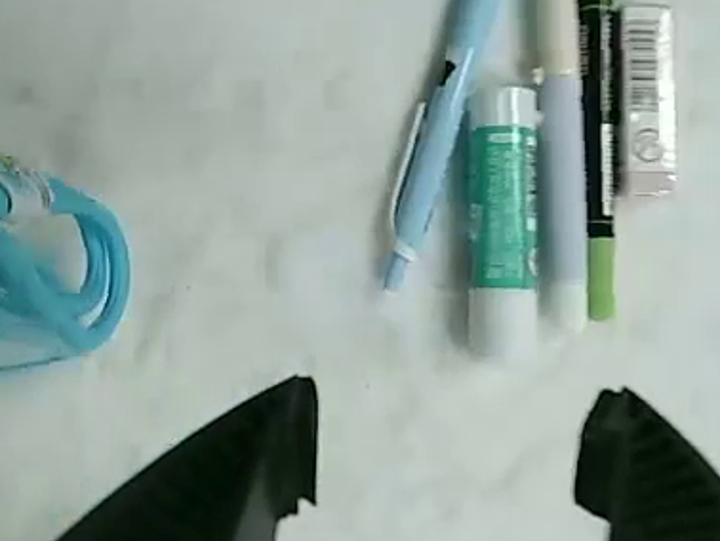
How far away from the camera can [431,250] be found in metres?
0.269

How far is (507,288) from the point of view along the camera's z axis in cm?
26.4

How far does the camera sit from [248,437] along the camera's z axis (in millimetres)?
122

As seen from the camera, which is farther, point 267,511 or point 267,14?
point 267,14

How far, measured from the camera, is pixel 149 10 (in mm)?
268

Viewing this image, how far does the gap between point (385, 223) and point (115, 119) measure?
0.291 ft

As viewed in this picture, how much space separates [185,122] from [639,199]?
0.145m

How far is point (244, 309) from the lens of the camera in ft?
0.864

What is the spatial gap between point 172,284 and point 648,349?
151 millimetres

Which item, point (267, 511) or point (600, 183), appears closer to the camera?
point (267, 511)

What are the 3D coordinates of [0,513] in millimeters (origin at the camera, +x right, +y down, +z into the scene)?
(-107, 72, 256)

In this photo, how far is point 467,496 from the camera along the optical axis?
26.6 cm

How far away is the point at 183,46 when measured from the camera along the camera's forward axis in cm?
26.8

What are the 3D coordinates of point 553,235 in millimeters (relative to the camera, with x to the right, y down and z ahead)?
(61, -11, 271)

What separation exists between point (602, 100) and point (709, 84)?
3.7cm

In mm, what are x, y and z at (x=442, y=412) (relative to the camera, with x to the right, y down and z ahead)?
(26, 44, 266)

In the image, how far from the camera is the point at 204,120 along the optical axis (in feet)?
0.876

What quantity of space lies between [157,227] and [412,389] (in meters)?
0.093

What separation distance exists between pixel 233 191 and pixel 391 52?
66 mm

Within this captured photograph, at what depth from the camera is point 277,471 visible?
0.121 metres
